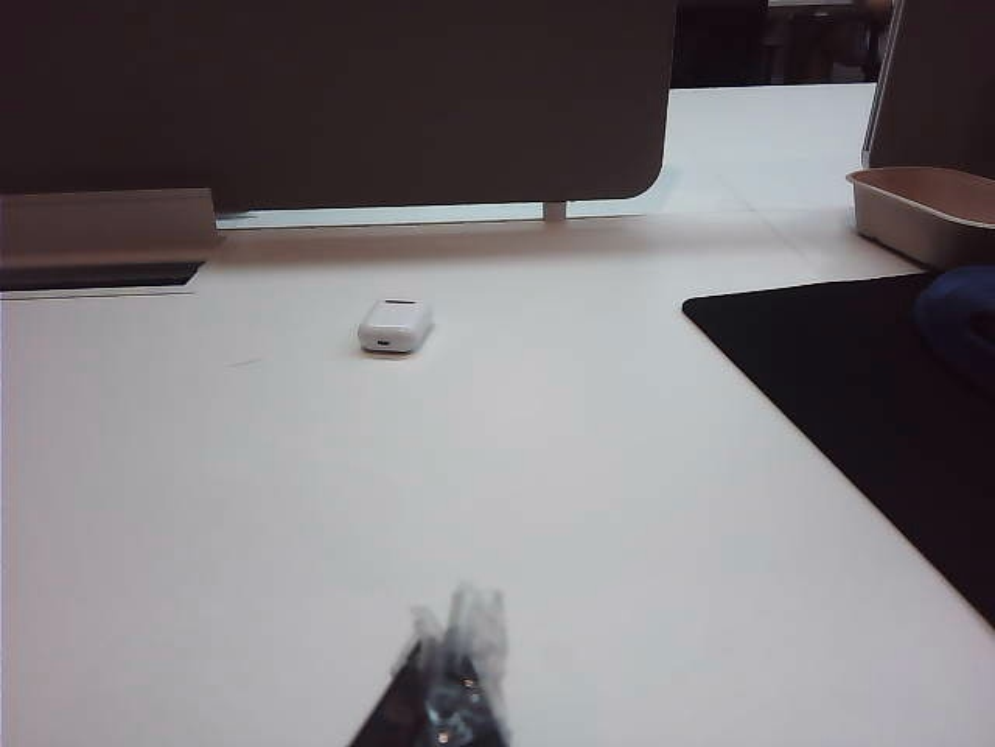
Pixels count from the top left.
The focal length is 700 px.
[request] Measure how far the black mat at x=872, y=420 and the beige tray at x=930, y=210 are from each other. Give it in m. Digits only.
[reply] 0.249
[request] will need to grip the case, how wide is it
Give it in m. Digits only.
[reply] 0.053
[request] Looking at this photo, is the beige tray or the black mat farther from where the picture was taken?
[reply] beige tray
